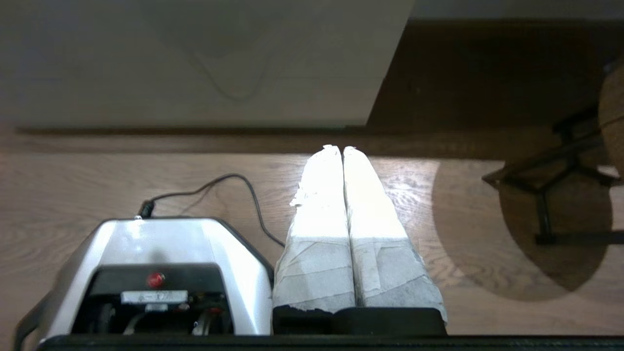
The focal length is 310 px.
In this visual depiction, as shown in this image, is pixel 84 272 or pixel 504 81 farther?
pixel 504 81

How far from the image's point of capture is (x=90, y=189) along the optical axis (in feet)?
3.01

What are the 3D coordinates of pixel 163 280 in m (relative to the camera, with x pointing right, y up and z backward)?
(-0.299, -0.203, -0.620)

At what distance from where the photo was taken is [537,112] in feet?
3.06

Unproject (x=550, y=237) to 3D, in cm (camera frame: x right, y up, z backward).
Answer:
(61.3, -15.6, -81.3)

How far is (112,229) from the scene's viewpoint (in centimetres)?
64.6

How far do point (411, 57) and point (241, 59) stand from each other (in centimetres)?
61.8

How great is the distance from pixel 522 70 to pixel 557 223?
46.9cm

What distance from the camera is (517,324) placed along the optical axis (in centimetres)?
83.1

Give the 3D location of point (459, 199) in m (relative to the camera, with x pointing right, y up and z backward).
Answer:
(0.410, -0.063, -0.886)

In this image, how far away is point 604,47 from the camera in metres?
0.98

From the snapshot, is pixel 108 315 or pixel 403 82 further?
pixel 403 82

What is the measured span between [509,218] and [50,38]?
110.4 cm

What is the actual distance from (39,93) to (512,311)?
50.28 inches

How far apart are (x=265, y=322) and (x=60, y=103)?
0.70 metres

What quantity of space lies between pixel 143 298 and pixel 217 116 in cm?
45.2

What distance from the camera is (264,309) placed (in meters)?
0.61

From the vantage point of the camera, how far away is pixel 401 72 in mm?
975

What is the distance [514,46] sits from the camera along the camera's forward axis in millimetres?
983

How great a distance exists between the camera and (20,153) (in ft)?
3.12

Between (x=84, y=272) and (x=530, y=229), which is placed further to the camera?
(x=530, y=229)
